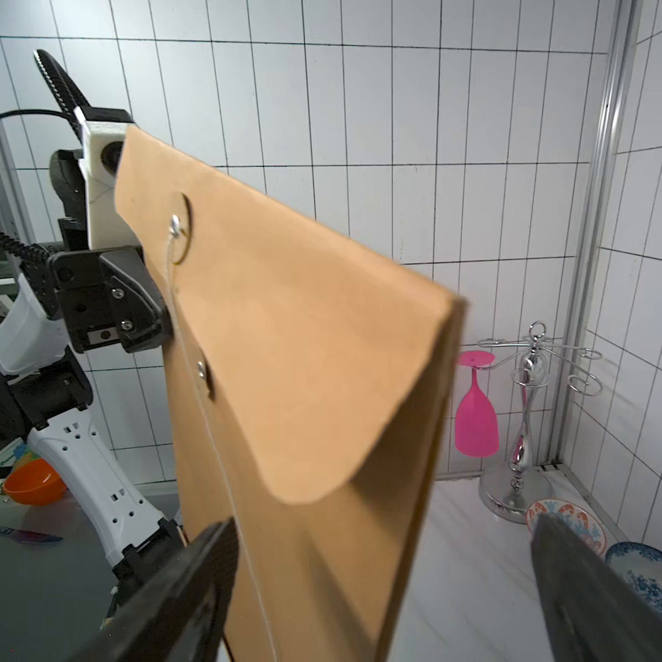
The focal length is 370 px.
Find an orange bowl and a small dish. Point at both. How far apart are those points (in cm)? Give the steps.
Orange bowl: at (35, 486), depth ≈ 72.4 cm
Small dish: at (660, 580), depth ≈ 55.6 cm
Gap across the image ≈ 110.2 cm
Depth gap = 72.4 - 55.6 = 16.8 cm
Distance = sqrt(gap across the image^2 + depth gap^2) = sqrt(110.2^2 + 16.8^2) = 111.5 cm
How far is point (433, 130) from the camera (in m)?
0.66
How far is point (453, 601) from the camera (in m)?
0.56
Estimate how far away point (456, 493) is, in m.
0.76
